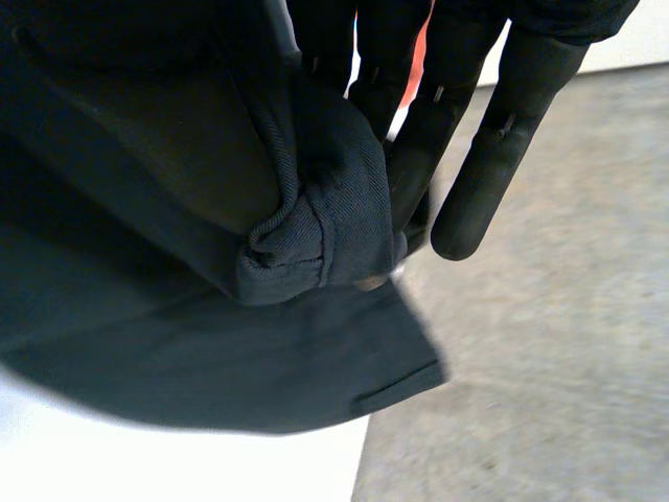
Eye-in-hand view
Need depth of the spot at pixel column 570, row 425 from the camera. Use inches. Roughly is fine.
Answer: ~18 inches.
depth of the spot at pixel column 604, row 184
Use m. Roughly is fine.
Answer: ~0.61 meters.
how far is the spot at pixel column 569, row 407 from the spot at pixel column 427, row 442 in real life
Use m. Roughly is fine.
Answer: ~0.17 meters.
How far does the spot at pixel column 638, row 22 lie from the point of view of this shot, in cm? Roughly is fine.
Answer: ~65 centimeters.
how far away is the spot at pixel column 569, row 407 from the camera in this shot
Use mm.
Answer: ~469 millimeters.
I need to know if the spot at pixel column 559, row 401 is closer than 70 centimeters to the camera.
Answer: Yes.
